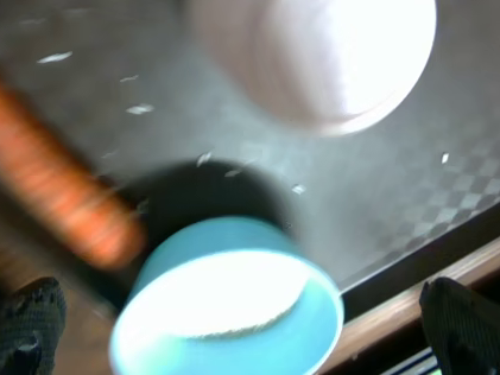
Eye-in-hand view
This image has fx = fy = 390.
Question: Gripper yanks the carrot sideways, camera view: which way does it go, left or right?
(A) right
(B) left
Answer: A

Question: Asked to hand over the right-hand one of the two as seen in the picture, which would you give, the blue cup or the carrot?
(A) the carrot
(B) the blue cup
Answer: B

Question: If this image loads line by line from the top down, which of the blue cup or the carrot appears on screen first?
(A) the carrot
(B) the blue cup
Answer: A

